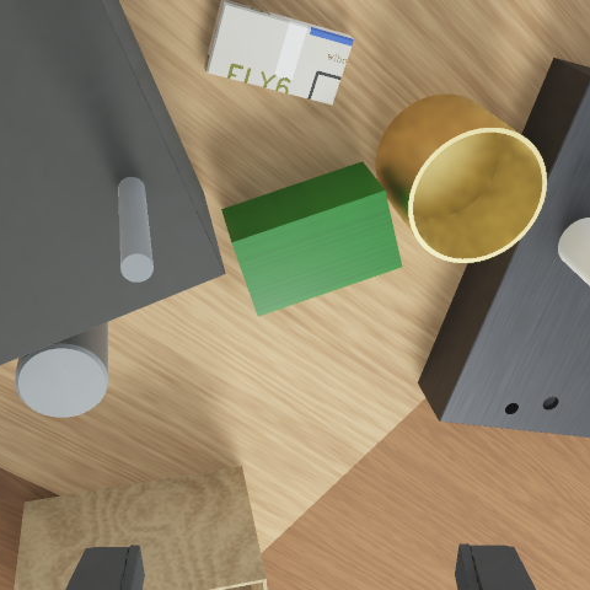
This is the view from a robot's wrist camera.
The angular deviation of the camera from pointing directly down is 32°.
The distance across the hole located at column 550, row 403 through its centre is 0.9 cm.
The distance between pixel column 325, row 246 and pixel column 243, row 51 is 8.5 cm.
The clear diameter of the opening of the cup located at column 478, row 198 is 5.5 cm.
